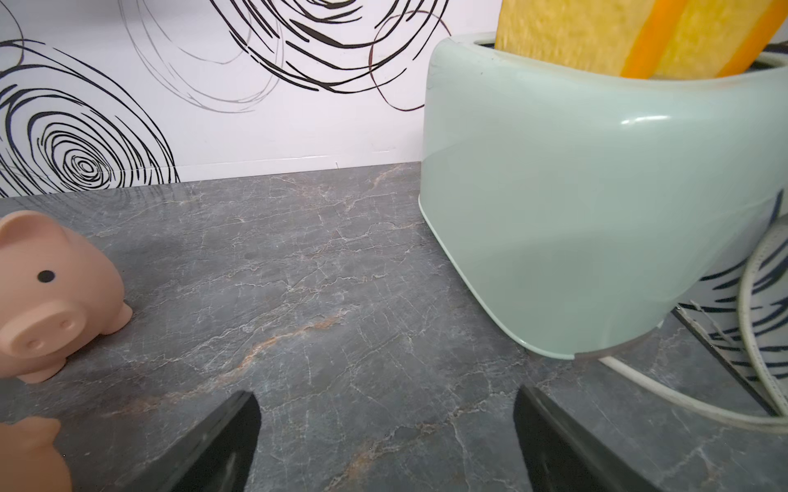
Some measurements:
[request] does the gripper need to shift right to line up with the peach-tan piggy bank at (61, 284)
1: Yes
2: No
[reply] 2
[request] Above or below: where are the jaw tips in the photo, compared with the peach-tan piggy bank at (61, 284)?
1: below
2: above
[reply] 1
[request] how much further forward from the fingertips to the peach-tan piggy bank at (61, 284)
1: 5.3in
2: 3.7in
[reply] 2
